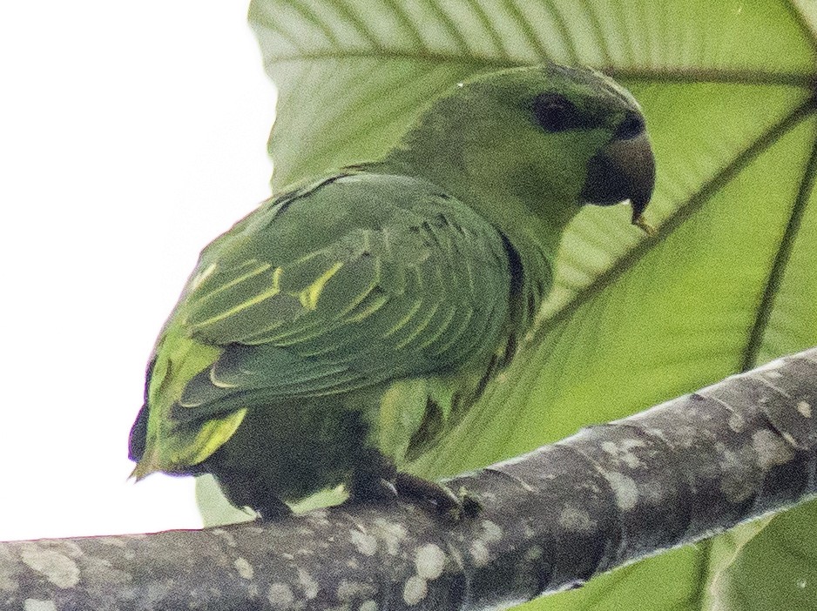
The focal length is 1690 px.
breadth of the green parrot: 0.099m
sensor-to-green parrot distance: 0.599m
the green parrot major axis length: 0.225m
